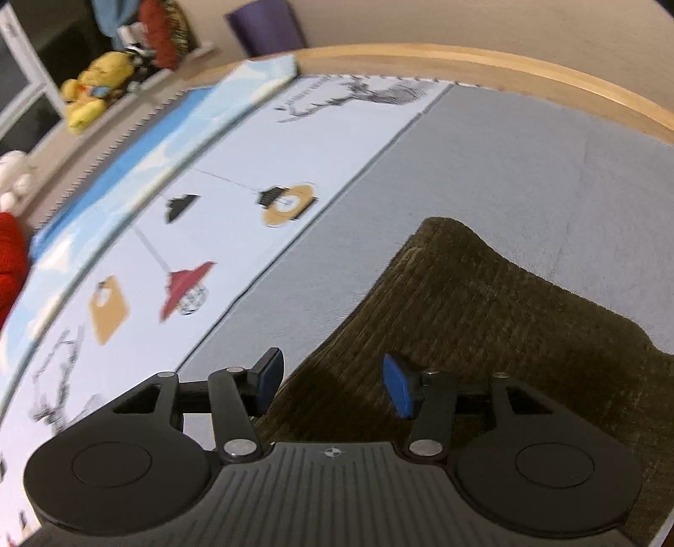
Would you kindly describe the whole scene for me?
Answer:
A black gripper is at the bottom of the view, in front of a dark olive-brown ribbed cloth item lying on a grey sheet. Beside the sheet is a white panel printed with deer and hanging lamps, with a blue and white strip next to it. Behind these are a curved light wooden edge and a ledge holding a yellow soft toy and other items.
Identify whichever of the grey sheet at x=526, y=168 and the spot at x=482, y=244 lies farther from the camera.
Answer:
The grey sheet at x=526, y=168.
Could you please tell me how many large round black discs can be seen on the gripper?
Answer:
Two discs.
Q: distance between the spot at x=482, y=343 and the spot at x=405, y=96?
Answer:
Approx. 13.3 inches.
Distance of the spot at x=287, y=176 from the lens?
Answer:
Approx. 12.6 inches.
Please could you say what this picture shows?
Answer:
It shows a black gripper near a dark brown ribbed cloth item on a grey sheet, next to a white surface printed with deer and lamps.
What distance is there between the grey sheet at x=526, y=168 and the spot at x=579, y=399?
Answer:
Approx. 7.8 inches.
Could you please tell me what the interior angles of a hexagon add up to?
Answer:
The interior angles of a hexagon add up to 720 degrees.
